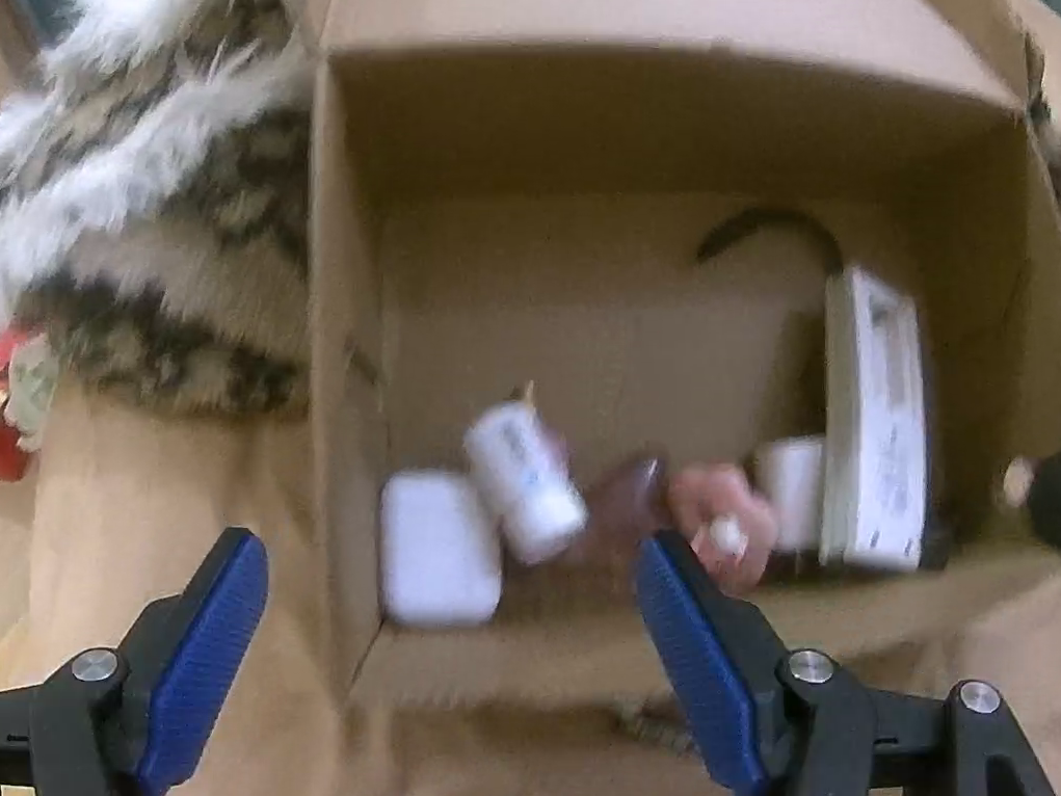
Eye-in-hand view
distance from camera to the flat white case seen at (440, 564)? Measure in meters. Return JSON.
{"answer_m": 0.213}
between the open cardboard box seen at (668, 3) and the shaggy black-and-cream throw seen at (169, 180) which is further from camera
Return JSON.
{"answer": "shaggy black-and-cream throw"}
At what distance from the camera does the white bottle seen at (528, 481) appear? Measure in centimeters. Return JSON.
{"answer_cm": 20.2}
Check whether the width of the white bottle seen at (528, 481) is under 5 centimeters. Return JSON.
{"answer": true}
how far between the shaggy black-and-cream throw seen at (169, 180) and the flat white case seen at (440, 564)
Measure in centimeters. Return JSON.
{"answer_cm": 17.8}
